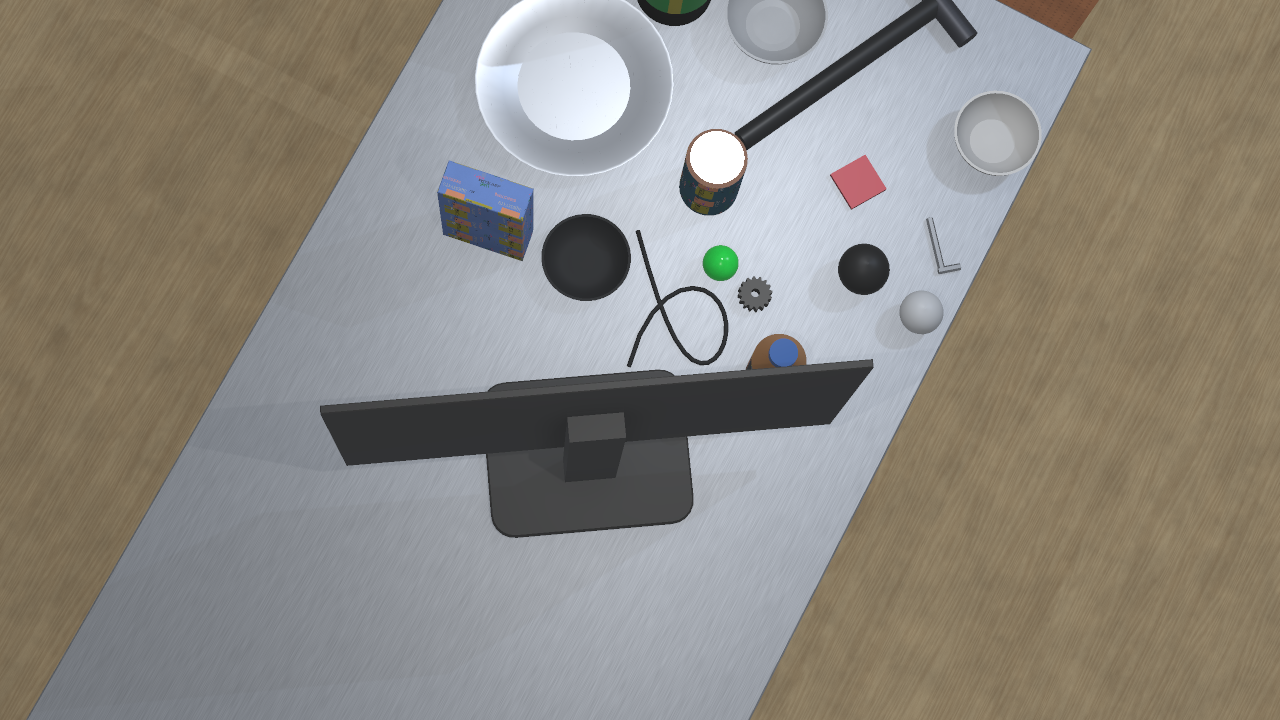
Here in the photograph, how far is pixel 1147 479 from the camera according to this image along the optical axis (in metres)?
3.271

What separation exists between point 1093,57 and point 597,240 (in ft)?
3.745

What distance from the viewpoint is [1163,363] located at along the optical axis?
330.6 cm

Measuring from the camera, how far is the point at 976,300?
3.310 metres

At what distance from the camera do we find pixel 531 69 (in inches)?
102.00

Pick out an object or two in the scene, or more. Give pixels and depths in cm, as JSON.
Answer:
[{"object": "bowl", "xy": [997, 133], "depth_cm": 260.3}]

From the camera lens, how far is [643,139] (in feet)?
8.410

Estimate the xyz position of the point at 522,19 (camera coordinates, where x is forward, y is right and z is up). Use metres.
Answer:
(2.588, -0.132, 0.382)

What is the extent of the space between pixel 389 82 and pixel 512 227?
0.977 m

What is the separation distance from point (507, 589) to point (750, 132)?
1.877 feet

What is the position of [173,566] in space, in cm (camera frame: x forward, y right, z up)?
(246.8, -49.9, -22.1)

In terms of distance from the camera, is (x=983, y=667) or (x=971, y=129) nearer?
(x=971, y=129)

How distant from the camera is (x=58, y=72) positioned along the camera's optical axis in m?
3.310

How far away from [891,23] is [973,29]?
93mm

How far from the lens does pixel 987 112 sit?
260.1cm

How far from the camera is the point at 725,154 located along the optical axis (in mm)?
2460

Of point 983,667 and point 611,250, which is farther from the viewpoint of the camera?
point 983,667

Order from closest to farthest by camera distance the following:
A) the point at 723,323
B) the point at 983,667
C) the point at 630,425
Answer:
the point at 630,425 < the point at 723,323 < the point at 983,667
